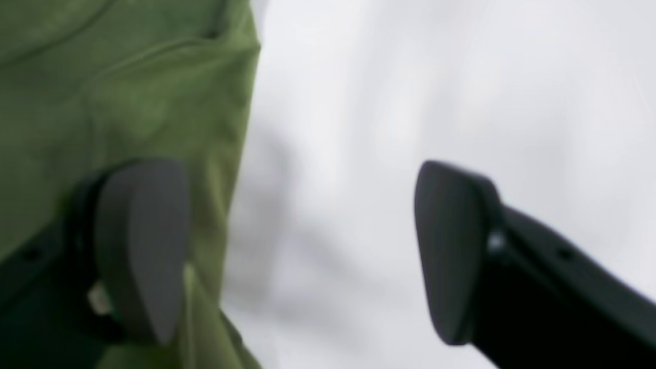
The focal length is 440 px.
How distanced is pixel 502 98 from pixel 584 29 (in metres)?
0.061

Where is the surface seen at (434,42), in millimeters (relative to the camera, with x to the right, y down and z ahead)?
(57, -77, 249)

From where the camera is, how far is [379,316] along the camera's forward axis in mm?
218

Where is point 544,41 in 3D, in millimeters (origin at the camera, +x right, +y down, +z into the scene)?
(119, -78, 255)

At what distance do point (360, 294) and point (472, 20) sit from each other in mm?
162

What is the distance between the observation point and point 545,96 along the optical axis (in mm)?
251

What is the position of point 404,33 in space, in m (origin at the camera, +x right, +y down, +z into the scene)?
(0.041, -0.082, 0.248)

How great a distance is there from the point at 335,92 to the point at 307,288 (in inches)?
4.10

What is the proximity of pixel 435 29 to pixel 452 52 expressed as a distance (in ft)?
0.052

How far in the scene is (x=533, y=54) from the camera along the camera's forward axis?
25.4cm

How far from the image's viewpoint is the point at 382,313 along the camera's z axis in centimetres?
21.8

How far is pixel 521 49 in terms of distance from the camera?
0.832ft

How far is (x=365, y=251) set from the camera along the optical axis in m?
0.222

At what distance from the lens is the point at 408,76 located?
24.4 centimetres

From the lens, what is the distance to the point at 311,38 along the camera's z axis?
242 mm

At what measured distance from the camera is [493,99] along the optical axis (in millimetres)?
248

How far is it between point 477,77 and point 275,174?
12.3 cm
